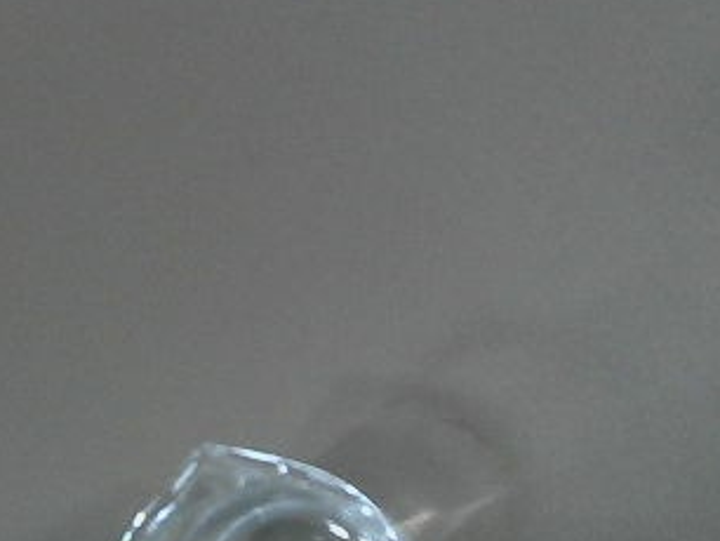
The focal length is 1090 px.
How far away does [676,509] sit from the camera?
8.45 inches

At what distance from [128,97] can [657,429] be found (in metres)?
0.14

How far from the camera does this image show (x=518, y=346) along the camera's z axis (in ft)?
0.74

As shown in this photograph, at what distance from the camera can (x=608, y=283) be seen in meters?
0.23

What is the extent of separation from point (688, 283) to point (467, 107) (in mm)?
59

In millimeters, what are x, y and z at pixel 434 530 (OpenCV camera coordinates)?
(15, 53, 218)

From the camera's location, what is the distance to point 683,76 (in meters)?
0.23

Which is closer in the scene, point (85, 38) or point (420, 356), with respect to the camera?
point (420, 356)

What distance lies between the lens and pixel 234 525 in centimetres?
22.3

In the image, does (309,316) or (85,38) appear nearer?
(309,316)

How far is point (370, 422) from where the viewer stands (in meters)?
0.23

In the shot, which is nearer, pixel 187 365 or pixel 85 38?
pixel 187 365

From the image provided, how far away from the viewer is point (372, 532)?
0.22 m

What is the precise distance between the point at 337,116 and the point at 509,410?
0.243 ft

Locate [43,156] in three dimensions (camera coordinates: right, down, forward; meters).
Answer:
(-0.072, -0.026, 0.246)

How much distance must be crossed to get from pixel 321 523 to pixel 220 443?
1.07 inches

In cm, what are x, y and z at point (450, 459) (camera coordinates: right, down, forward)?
(1.8, 3.9, 22.1)

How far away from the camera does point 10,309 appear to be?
9.40 inches

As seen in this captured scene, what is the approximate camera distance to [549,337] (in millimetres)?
225

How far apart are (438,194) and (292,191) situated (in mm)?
32
